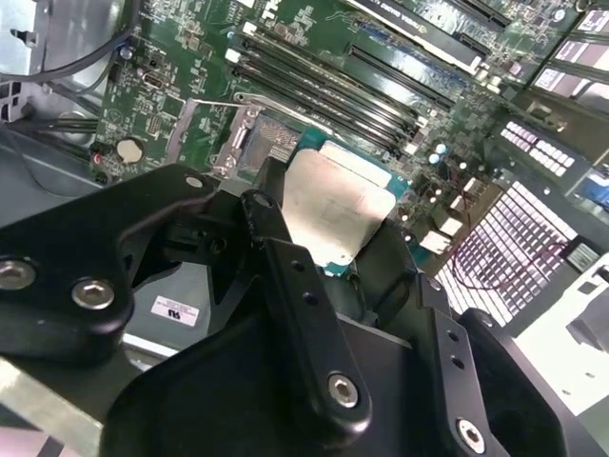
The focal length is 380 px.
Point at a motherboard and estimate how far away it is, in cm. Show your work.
Position in the image: (219, 85)
Endpoints: (102, 115), (499, 115)
Apparent span = 499 - 102 = 397 px
Physical span ~ 31.8 cm
Depth = focal length * physical span / apparent span = 380 * 31.8 / 397 = 30.4 cm
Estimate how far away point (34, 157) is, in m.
0.31
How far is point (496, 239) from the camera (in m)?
0.28
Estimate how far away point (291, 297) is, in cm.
7.8
